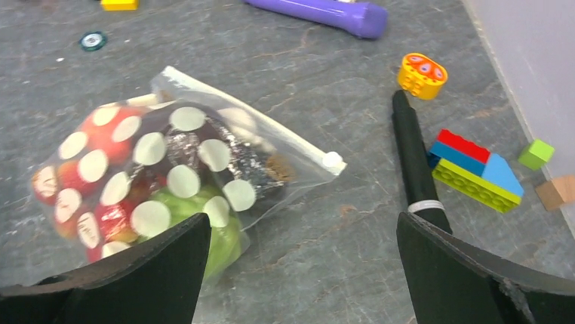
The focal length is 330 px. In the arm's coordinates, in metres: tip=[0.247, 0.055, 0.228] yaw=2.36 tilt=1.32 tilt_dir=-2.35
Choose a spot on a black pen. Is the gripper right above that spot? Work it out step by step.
Black pen: pixel (425, 205)
Where the gripper would land: (306, 284)
Error right in the image: about 0.127 m
Error up in the image: about 0.075 m
Image right, in the arm's axes = (cos(yaw), sin(yaw)) = (cos(2.36), sin(2.36)) = (-0.710, 0.704)
Image up, in the arm's axes = (-sin(yaw), cos(yaw)) = (-0.704, -0.710)
Move = error right * image right + error up * image up = 0.127 * (-0.710, 0.704) + 0.075 * (-0.704, -0.710) = (-0.143, 0.036) m
New position = tip + move = (0.247, 0.055) + (-0.143, 0.036) = (0.104, 0.091) m
Distance to move = sqrt((-0.143)^2 + 0.036^2) = 0.147 m
Lined up (within 0.02 m)? 0.147 >= 0.02, so no
